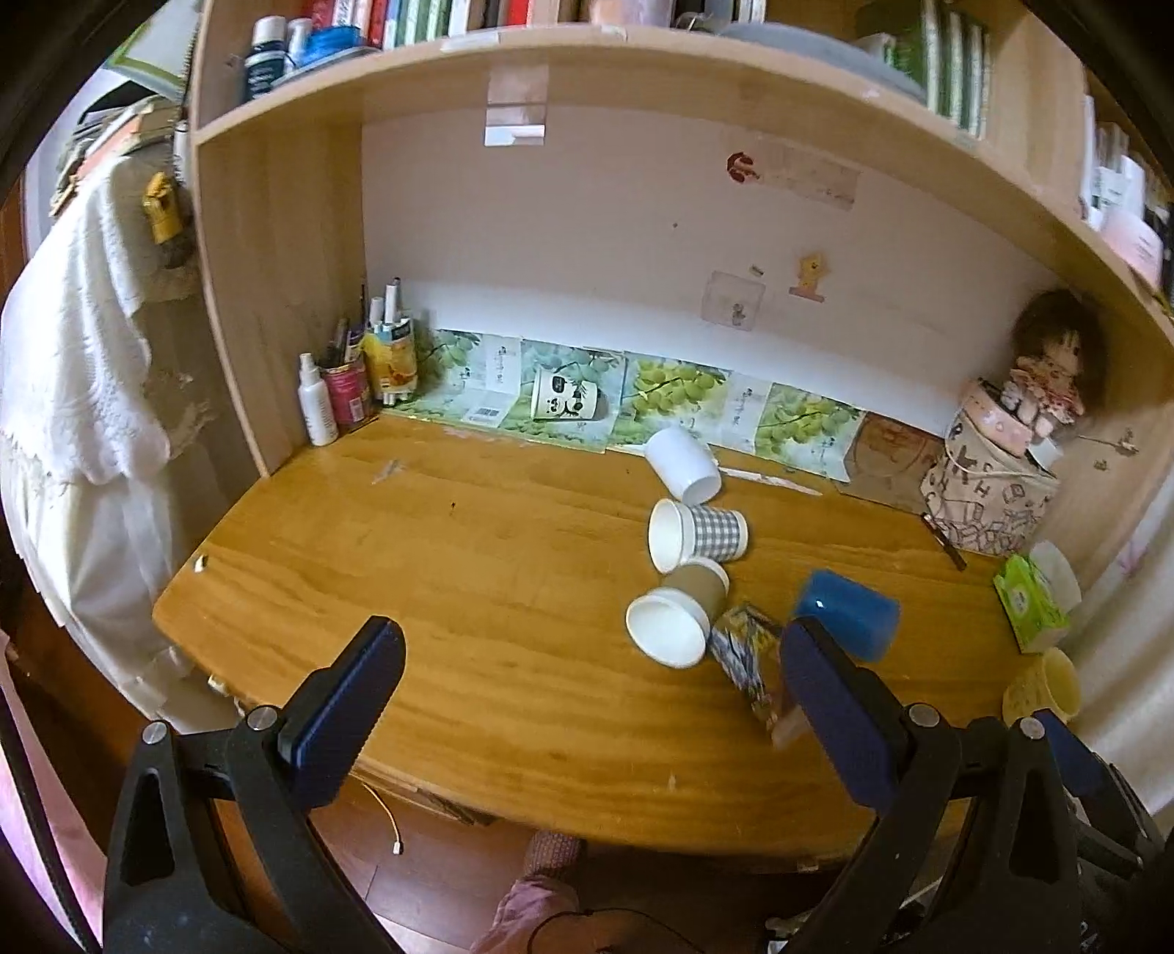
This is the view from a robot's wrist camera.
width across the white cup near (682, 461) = 6.9 centimetres.
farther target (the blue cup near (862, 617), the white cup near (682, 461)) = The white cup.
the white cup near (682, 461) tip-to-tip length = 10.1 centimetres.
